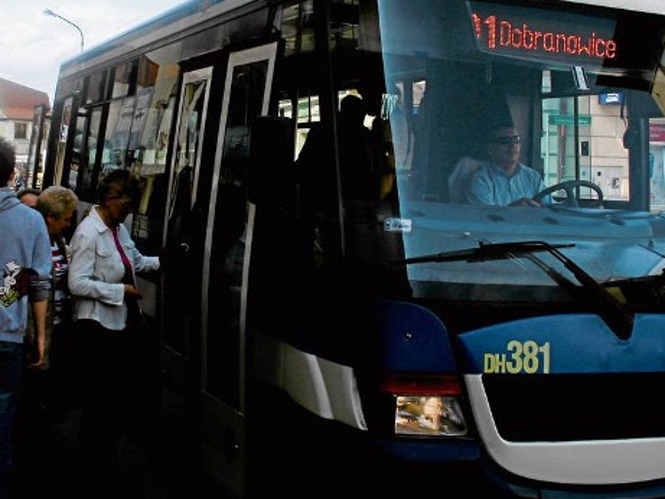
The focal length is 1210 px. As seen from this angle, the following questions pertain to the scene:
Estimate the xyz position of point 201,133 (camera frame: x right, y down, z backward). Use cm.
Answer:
(-75, -66, -693)

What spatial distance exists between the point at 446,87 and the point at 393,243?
795 millimetres

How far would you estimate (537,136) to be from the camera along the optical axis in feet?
17.9

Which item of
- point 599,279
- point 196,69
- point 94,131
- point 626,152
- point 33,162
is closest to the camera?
point 599,279

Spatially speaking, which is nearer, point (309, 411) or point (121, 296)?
point (309, 411)

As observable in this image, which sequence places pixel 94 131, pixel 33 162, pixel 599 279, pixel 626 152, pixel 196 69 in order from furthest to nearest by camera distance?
1. pixel 33 162
2. pixel 94 131
3. pixel 196 69
4. pixel 626 152
5. pixel 599 279

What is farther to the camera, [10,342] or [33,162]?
[33,162]

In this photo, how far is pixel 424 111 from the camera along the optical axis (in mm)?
5113

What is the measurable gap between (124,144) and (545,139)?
4576mm

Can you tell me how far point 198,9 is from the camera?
7.36m

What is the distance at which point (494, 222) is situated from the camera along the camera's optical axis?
5005 mm

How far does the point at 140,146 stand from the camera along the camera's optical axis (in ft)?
28.4

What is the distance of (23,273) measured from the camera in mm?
5665

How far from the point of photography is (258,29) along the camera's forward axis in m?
6.04

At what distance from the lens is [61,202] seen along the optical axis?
6916mm

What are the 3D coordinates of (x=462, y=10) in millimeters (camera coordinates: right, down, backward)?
(565, -1040, -5272)

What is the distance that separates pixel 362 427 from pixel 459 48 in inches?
67.0

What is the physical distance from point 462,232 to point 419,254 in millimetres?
234

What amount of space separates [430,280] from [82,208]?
6.80m

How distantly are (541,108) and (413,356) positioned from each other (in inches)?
59.4

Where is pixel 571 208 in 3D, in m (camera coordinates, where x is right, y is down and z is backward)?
(1.03, -0.18, -5.20)

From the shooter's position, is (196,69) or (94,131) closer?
(196,69)

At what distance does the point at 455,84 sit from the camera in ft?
17.0
